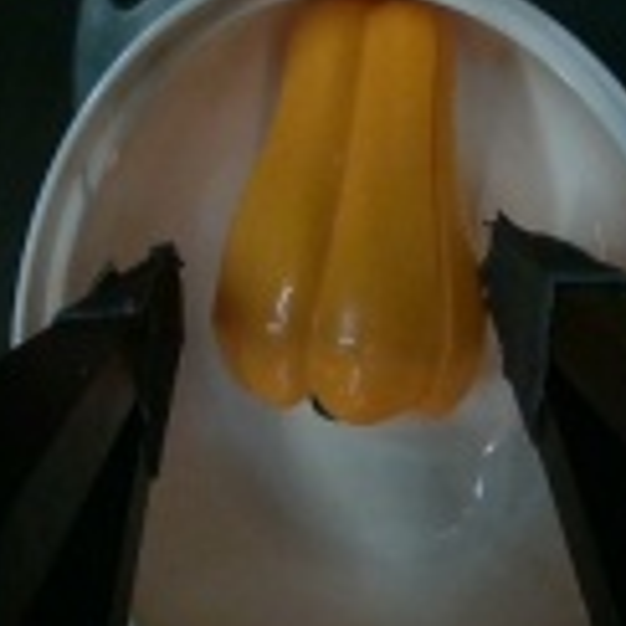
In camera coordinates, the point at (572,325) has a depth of four inches.
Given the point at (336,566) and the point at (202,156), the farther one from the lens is the point at (336,566).
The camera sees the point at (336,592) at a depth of seven inches.
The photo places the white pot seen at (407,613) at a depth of seven inches.
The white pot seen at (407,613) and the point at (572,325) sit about three inches from each other.
